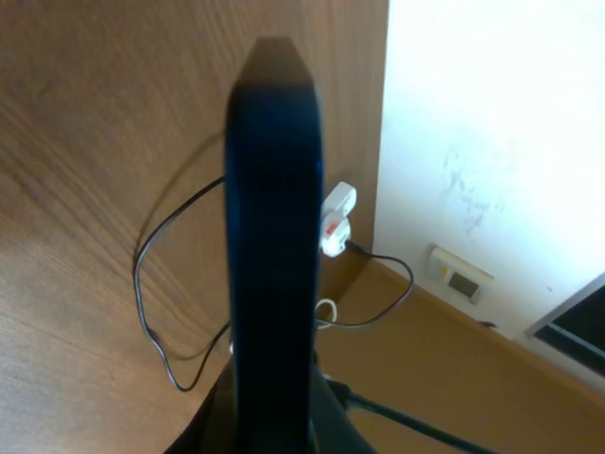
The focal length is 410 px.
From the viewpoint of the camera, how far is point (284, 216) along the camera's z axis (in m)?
0.048

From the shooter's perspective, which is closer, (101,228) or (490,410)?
(101,228)

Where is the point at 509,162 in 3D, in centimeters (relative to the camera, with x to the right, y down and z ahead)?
(26.7, -8.4, 54.7)

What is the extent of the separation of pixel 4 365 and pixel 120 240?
12.5 cm

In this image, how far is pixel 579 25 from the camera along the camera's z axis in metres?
0.378

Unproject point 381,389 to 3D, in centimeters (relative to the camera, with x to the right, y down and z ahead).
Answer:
(17.4, 36.1, 92.4)

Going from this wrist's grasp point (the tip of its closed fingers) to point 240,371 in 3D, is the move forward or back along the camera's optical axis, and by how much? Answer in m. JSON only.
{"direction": "back", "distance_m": 0.039}

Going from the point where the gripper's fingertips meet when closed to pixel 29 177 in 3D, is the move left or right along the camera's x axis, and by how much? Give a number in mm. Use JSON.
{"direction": "left", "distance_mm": 158}

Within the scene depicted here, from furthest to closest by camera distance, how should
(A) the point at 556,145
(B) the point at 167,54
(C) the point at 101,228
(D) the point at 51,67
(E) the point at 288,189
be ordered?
1. (A) the point at 556,145
2. (C) the point at 101,228
3. (B) the point at 167,54
4. (D) the point at 51,67
5. (E) the point at 288,189

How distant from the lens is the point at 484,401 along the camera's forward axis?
2.910 feet

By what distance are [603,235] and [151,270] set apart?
552 millimetres

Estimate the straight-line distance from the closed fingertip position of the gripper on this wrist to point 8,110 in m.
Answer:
0.212

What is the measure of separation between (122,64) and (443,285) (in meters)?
0.834

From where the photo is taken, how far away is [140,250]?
0.350 m

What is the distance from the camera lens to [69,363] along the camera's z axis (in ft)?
1.144

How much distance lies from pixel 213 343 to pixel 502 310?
0.610 m

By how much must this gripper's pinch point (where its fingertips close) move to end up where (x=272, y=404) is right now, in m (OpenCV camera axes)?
(0.003, -0.008, -0.037)

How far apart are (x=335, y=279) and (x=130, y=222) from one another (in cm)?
62.9

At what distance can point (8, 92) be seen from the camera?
8.04 inches

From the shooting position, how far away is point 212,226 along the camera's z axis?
422 millimetres

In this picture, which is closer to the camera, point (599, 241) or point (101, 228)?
point (101, 228)

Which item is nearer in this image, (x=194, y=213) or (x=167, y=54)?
(x=167, y=54)

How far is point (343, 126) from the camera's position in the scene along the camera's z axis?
21.61 inches

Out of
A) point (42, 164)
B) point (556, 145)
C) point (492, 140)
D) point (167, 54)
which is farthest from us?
point (492, 140)

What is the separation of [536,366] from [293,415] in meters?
1.034

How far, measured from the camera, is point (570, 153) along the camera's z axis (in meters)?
0.482

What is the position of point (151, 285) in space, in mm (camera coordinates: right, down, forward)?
(-147, 57, 389)
